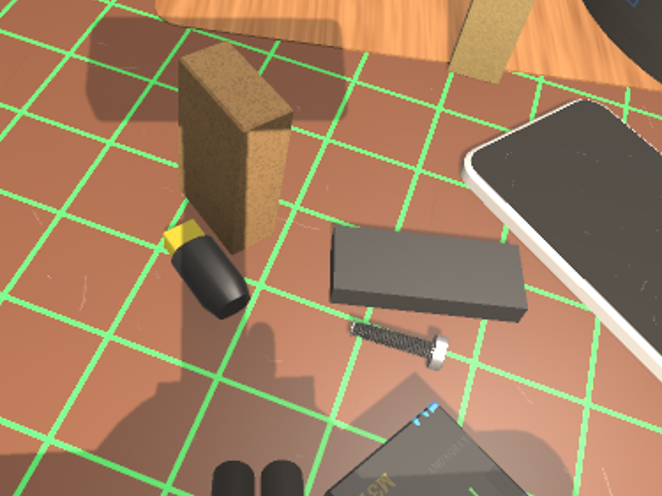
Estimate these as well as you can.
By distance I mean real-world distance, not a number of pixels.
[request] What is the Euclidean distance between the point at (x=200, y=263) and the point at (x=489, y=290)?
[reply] 9.7 cm
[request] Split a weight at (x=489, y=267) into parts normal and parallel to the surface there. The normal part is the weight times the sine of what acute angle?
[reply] 90°
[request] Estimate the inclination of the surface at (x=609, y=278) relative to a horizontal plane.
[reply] 0°
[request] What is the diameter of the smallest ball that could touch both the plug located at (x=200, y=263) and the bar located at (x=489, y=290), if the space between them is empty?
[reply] 2.7 cm
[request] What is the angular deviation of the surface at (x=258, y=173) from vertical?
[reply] 0°
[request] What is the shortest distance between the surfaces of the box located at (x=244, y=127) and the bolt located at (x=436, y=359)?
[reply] 4.5 cm
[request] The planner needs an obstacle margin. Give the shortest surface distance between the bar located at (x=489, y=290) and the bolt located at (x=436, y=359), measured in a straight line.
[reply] 0.9 cm
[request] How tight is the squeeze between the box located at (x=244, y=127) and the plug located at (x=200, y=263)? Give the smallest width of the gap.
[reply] 0.5 cm
